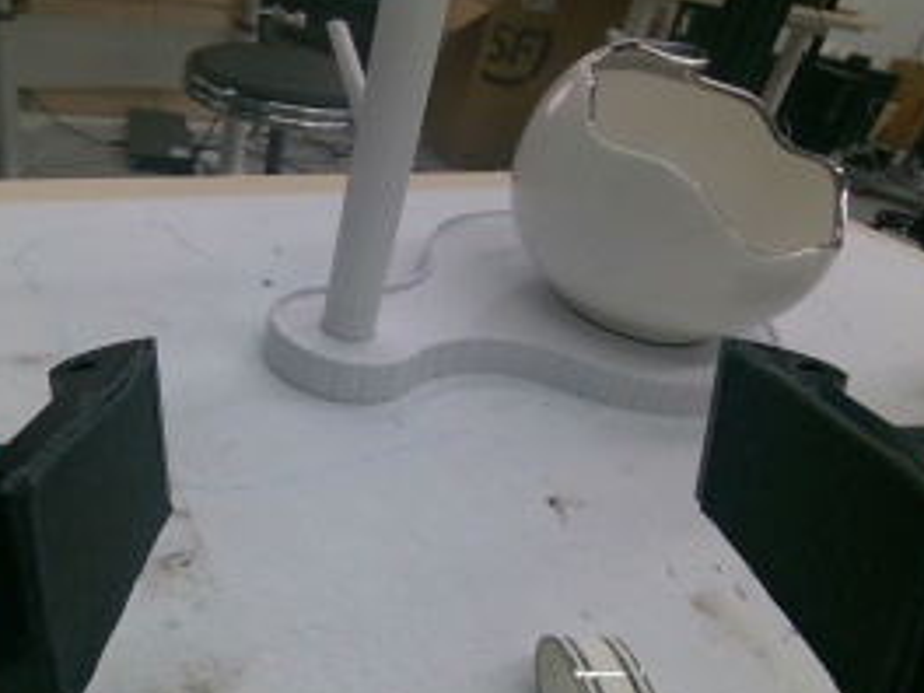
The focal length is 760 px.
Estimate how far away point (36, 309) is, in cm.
27.5
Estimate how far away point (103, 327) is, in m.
0.274
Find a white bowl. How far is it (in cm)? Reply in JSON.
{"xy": [673, 197], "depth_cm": 26.3}
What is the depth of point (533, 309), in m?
0.323
